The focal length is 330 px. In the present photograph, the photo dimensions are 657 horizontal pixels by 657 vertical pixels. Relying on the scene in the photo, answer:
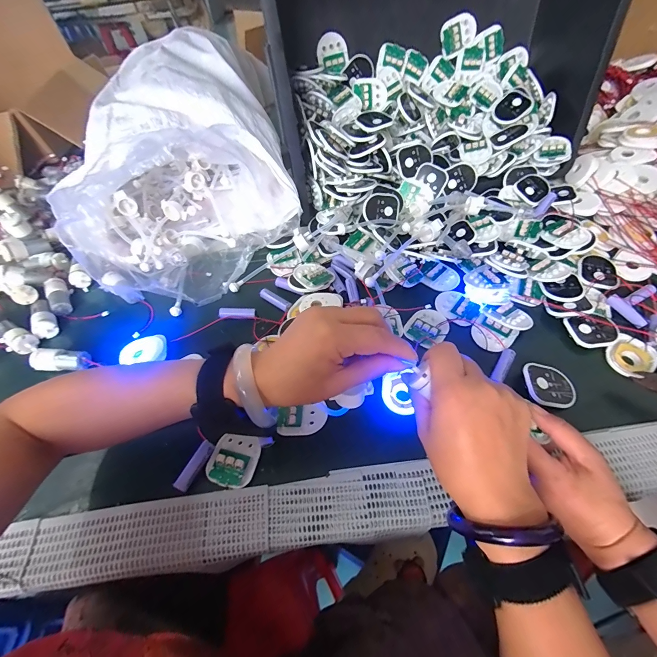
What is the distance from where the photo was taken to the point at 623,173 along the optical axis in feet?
1.65

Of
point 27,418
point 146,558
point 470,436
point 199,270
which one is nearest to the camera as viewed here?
point 470,436

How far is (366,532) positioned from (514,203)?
51.5 centimetres

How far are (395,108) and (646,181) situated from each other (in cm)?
40.1

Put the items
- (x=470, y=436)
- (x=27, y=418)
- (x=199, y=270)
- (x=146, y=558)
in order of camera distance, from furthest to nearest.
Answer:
(x=199, y=270) > (x=146, y=558) > (x=27, y=418) > (x=470, y=436)

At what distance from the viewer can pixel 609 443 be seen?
33.3 centimetres

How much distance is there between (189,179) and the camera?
0.55m

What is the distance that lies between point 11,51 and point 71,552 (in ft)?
3.84

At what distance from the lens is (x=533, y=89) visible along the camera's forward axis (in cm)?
55.8

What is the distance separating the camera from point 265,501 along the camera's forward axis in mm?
317

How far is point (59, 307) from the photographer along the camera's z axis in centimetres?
46.8

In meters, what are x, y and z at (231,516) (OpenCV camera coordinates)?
(-0.092, 0.178, 0.310)

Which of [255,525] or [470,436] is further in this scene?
[255,525]

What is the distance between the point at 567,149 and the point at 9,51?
4.187 feet

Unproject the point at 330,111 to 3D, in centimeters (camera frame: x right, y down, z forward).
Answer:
(0.4, -34.3, 51.6)

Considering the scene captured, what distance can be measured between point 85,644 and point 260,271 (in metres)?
0.41

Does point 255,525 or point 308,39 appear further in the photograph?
point 308,39

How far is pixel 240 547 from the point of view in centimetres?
29.6

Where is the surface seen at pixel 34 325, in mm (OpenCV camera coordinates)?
(-393, -4, 438)

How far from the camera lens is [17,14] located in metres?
0.72

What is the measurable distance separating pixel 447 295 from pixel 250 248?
292 millimetres

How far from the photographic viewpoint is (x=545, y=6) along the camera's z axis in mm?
536

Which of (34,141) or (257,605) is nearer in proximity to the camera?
(257,605)
